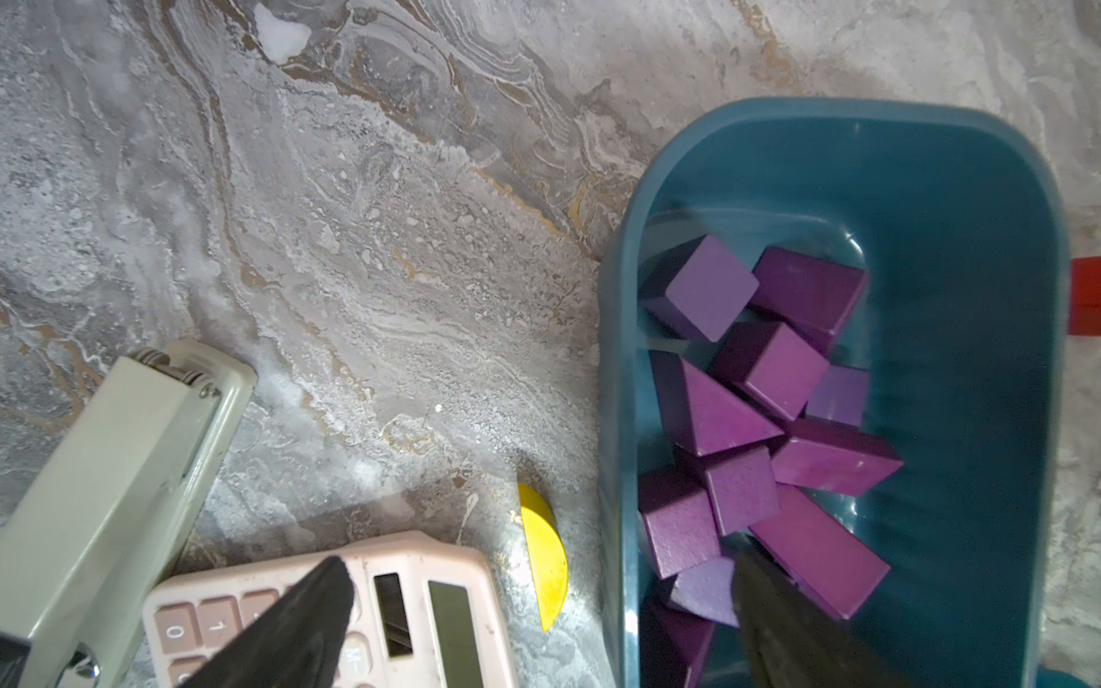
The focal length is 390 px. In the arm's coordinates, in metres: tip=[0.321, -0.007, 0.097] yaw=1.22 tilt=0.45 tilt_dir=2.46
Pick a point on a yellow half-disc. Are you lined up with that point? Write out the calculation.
Yellow half-disc: pixel (545, 543)
Going straight down, the gripper lands at: (513, 460)
Error right in the picture: about 0.012 m
Error up in the picture: about -0.026 m
Picture right, in the arm's axes = (cos(yaw), sin(yaw)) = (cos(1.22), sin(1.22)) = (0.344, 0.939)
Picture up, in the arm's axes = (-sin(yaw), cos(yaw)) = (-0.939, 0.344)
Move = error right * picture right + error up * picture up = 0.012 * (0.344, 0.939) + (-0.026) * (-0.939, 0.344) = (0.029, 0.002) m
Target = tip + move = (0.321, -0.007) + (0.029, 0.002) = (0.350, -0.005) m
Length of the move = sqrt(0.029^2 + 0.002^2) = 0.029 m
Lined up (within 0.02 m)? 0.029 >= 0.02, so no
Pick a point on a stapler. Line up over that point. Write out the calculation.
Stapler: pixel (97, 528)
Going straight down, the gripper lands at: (513, 460)
Error right in the picture: about -0.131 m
Error up in the picture: about -0.002 m
Picture right, in the arm's axes = (cos(yaw), sin(yaw)) = (cos(1.22), sin(1.22)) = (0.344, 0.939)
Picture up, in the arm's axes = (-sin(yaw), cos(yaw)) = (-0.939, 0.344)
Move = error right * picture right + error up * picture up = -0.131 * (0.344, 0.939) + (-0.002) * (-0.939, 0.344) = (-0.043, -0.124) m
Target = tip + move = (0.321, -0.007) + (-0.043, -0.124) = (0.278, -0.131) m
Length of the move = sqrt((-0.043)^2 + (-0.124)^2) = 0.131 m
Lined up before moving (within 0.02 m)? 0.131 >= 0.02, so no
